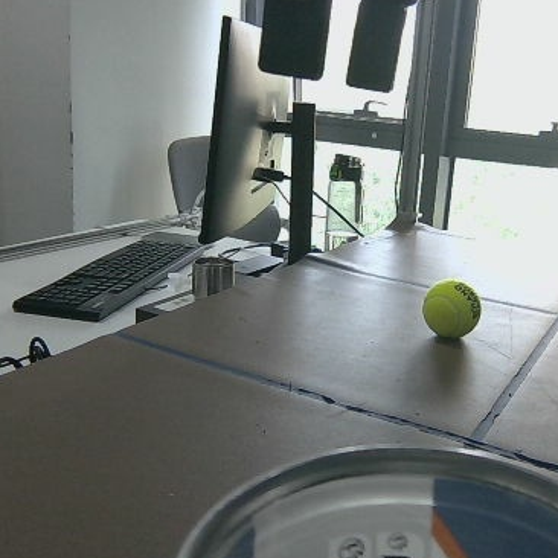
check: width of the tennis ball at (450, 308) < 4.8 centimeters? Return a boolean. False
